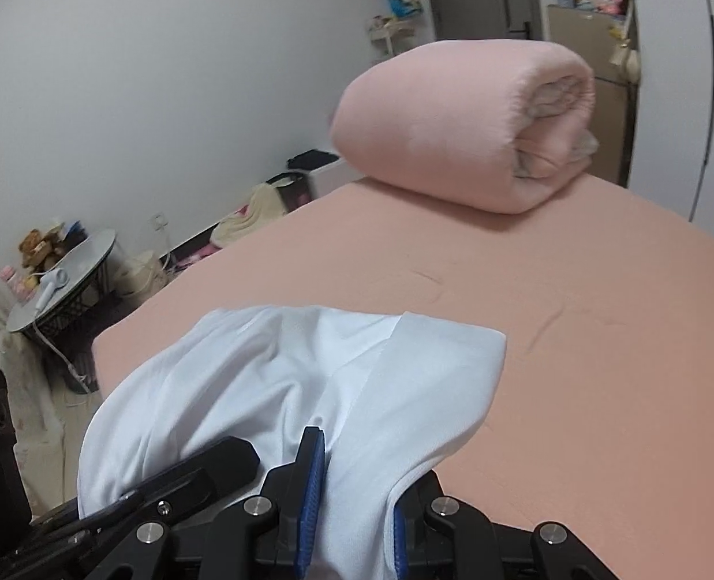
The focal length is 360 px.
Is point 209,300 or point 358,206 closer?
point 209,300

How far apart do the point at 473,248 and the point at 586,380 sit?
371mm

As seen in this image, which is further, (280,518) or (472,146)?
(472,146)

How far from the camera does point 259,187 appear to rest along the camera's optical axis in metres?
2.018

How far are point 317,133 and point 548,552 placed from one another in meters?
2.383

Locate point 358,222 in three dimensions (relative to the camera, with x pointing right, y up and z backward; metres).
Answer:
(0.003, 0.167, -0.873)

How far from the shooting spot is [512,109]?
0.621m

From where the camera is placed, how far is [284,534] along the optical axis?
68mm

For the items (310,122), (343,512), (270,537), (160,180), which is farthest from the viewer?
(310,122)

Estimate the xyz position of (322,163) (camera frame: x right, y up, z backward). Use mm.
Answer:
(-200, 755, -2021)

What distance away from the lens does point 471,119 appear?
67.8 cm

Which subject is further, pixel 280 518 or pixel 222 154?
pixel 222 154

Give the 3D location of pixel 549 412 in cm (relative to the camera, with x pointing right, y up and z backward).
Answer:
(26.2, -15.7, -41.2)

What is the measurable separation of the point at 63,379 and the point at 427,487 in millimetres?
1915

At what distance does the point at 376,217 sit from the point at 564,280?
466mm

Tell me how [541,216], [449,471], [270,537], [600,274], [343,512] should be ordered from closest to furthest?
[270,537] → [343,512] → [449,471] → [600,274] → [541,216]

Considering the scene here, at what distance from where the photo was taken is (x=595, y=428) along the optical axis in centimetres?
37.6

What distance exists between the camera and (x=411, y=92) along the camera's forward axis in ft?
2.545

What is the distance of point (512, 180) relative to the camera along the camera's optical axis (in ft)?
2.388

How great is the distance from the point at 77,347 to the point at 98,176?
34.35 inches

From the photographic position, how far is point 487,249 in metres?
0.721

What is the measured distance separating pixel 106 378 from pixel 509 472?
749 millimetres

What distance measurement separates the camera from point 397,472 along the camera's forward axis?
0.304 ft
